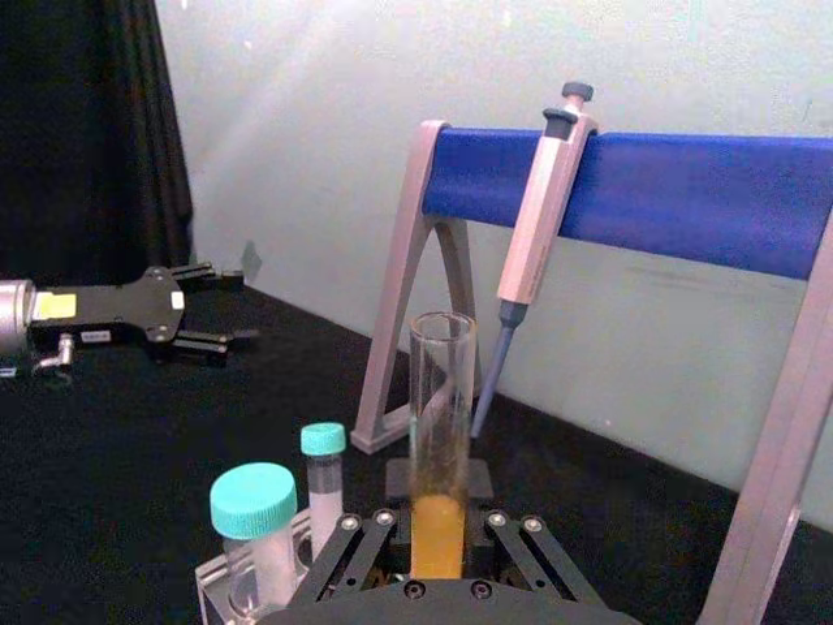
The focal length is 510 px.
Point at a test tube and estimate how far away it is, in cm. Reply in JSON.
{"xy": [432, 507], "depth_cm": 13.7}
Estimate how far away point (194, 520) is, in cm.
35.7
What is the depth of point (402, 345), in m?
0.65
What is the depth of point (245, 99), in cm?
76.8
